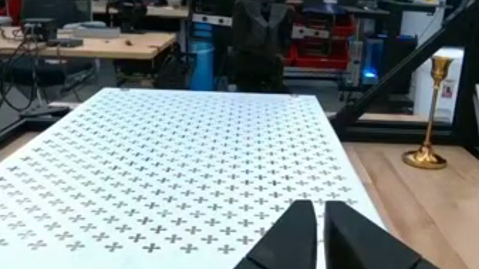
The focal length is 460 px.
Sideways move to line up with the perforated white rack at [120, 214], please. In inches, please. Number only. Positive means right. -3.5
What is the depth value of the perforated white rack (inches)? Number only. 8.8
